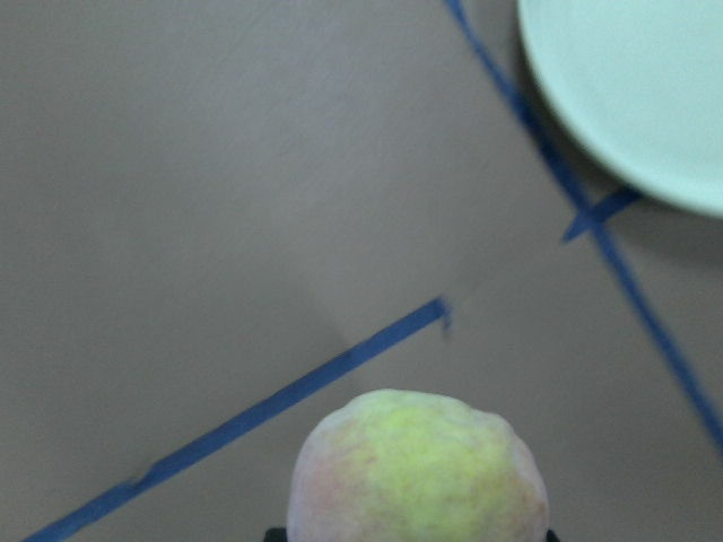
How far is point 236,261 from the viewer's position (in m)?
0.275

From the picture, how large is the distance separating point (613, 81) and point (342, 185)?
15.6 cm

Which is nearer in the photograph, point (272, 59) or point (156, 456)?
point (156, 456)

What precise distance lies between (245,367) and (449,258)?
0.120 metres

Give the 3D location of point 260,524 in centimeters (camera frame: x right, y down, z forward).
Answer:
(-5.0, 12.5, 25.6)

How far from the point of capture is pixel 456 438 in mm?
155

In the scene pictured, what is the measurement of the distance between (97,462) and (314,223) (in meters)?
0.162

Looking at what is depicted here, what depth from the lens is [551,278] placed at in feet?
0.902

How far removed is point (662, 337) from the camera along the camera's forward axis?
0.891 feet

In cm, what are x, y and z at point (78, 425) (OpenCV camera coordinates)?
(-14.3, 7.9, 26.2)

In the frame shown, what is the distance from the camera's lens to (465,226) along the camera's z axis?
0.278 m

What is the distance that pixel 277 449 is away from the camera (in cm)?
26.1

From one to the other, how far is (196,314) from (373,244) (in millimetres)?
99

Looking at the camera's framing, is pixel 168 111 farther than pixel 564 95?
Yes

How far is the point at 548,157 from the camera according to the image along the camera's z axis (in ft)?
0.926

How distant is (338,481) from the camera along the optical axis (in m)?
0.150

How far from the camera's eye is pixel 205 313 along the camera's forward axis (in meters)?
0.271

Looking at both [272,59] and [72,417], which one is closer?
[72,417]

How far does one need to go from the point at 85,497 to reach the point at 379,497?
0.189 metres

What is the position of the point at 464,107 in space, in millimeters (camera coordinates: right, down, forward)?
(56, -89, 287)

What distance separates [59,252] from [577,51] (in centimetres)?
29.4
